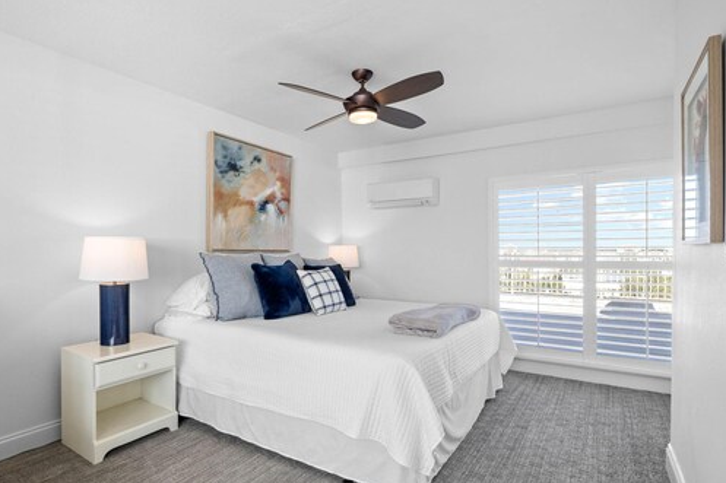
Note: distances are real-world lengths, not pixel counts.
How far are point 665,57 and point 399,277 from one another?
298 centimetres

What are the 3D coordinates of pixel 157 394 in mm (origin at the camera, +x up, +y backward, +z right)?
(-1043, -2714, -1403)

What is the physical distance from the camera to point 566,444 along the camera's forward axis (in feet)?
8.56

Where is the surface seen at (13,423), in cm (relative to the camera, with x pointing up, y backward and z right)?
(-107, -227, -204)

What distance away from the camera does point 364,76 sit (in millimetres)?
2839

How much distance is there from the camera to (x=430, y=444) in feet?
6.22

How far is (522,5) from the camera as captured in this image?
2.21m

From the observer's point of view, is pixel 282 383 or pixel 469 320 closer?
pixel 282 383

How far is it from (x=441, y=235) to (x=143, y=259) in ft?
9.97

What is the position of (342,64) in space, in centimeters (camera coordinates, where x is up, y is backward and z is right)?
(117, -278, -14)

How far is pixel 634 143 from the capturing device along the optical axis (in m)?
3.77

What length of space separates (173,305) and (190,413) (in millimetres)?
781

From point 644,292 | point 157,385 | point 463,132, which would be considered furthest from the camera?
point 463,132

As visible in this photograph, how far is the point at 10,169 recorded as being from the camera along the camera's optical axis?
7.51 feet

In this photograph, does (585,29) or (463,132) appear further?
(463,132)

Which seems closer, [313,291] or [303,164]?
[313,291]

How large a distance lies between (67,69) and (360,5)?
192 centimetres

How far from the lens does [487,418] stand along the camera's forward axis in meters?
2.98

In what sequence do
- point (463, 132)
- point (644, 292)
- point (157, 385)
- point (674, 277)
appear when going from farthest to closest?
point (463, 132)
point (644, 292)
point (157, 385)
point (674, 277)

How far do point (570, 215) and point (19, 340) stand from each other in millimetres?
4367

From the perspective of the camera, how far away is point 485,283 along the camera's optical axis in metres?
4.33

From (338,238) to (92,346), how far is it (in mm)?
3153

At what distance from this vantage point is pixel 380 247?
5011mm
